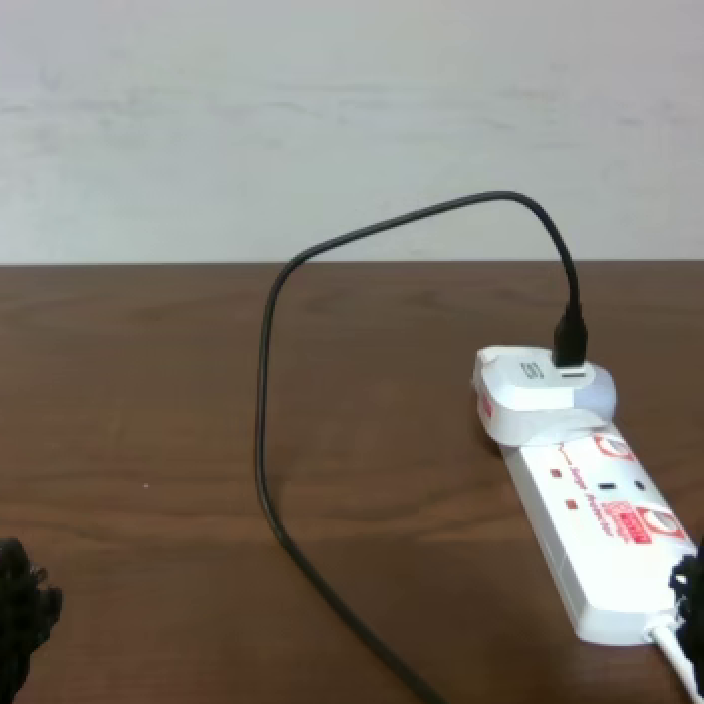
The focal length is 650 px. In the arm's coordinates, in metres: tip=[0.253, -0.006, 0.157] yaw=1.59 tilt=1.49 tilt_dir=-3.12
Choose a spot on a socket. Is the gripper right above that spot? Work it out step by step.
Socket: pixel (602, 526)
Going straight down, the gripper lands: below the image
Gap right in the image ≈ 0.112 m
Gap up in the image ≈ 0.153 m
Image right, in the arm's axes = (cos(yaw), sin(yaw)) = (cos(1.59), sin(1.59)) = (-0.019, 1.000)
Image up, in the arm's axes = (-sin(yaw), cos(yaw)) = (-1.000, -0.019)
Move = gap right × image right + gap up × image up = 0.112 × (-0.019, 1.000) + 0.153 × (-1.000, -0.019) = (-0.155, 0.109) m
Goal = tip + move = (0.253, -0.006) + (-0.155, 0.109) = (0.098, 0.103) m
Distance to move = √((-0.155)² + 0.109²) = 0.189 m
Lined up (within 0.02 m)? 0.189 ≥ 0.02, so no
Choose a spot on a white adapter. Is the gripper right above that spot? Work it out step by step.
White adapter: pixel (528, 394)
Going straight down, the gripper lands: below the image
Gap right in the image ≈ 0.090 m
Gap up in the image ≈ 0.220 m
Image right, in the arm's axes = (cos(yaw), sin(yaw)) = (cos(1.59), sin(1.59)) = (-0.019, 1.000)
Image up, in the arm's axes = (-sin(yaw), cos(yaw)) = (-1.000, -0.019)
Move = gap right × image right + gap up × image up = 0.090 × (-0.019, 1.000) + 0.220 × (-1.000, -0.019) = (-0.222, 0.086) m
Goal = tip + move = (0.253, -0.006) + (-0.222, 0.086) = (0.031, 0.080) m
Distance to move = √((-0.222)² + 0.086²) = 0.238 m
Lined up (within 0.02 m)? 0.238 ≥ 0.02, so no
